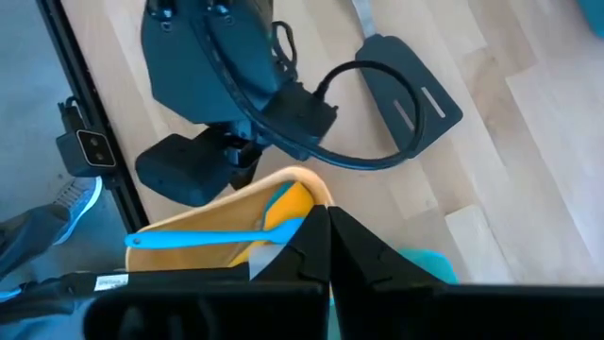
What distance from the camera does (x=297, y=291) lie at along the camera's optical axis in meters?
0.04

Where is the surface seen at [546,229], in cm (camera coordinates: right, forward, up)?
(29.4, 36.3, -7.1)

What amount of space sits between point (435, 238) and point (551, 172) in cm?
16.3

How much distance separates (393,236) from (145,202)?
301 mm

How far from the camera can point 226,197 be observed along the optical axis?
1.015ft

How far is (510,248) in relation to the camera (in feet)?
1.19

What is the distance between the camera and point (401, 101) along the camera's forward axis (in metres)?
0.34

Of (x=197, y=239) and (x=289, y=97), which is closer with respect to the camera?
(x=289, y=97)

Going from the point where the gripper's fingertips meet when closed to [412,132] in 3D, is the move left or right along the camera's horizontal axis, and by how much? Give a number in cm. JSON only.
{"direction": "right", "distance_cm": 10.9}

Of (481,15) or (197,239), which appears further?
(481,15)

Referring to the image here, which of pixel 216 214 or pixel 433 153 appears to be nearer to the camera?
pixel 216 214

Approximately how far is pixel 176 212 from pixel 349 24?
31.5 cm

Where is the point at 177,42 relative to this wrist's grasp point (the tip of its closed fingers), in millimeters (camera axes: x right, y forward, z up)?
(-69, 37, 79)

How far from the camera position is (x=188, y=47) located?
0.15m

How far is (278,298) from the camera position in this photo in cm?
3.5

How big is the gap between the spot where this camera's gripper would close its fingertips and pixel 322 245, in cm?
3.5

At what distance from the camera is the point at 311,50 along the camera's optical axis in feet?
1.24

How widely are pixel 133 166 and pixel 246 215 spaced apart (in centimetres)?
16.2

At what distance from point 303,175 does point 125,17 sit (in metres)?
0.31

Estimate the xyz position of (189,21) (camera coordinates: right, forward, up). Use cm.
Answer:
(-5.0, 13.7, 6.7)

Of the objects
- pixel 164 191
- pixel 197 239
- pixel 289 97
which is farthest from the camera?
pixel 197 239

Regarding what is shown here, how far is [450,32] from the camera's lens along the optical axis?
378 millimetres

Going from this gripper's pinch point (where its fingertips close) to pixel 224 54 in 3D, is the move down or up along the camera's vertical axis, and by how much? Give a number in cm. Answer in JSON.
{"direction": "up", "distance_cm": 7.5}

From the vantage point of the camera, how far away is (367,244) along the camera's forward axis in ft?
0.25

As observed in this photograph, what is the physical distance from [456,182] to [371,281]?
352 mm

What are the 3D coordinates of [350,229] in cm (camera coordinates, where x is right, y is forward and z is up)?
(1.4, 8.4, -1.7)

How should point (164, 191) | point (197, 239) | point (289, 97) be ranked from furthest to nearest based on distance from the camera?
1. point (197, 239)
2. point (289, 97)
3. point (164, 191)
